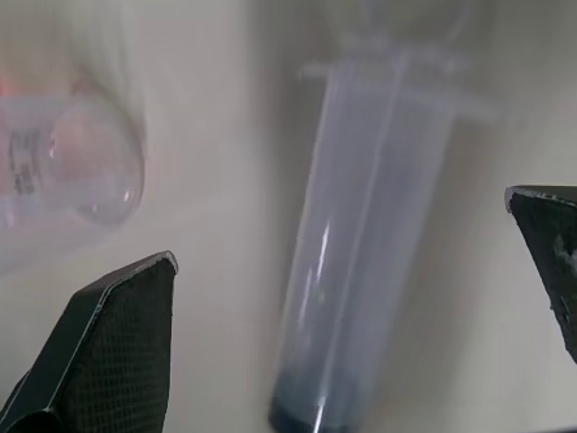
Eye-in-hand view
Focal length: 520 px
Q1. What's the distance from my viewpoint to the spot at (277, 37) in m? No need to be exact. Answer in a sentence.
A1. Along the camera's viewing axis, the spot at (277, 37) is 0.19m out.

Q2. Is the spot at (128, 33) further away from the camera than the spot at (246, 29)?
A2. yes

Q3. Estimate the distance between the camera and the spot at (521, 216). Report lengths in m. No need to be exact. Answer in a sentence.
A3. The distance from the camera to the spot at (521, 216) is 0.10m.

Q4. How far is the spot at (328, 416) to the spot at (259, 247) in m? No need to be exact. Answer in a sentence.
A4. The distance from the spot at (328, 416) to the spot at (259, 247) is 0.07m.

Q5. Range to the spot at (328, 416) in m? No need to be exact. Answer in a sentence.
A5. By my estimate, the spot at (328, 416) is 0.19m from the camera.

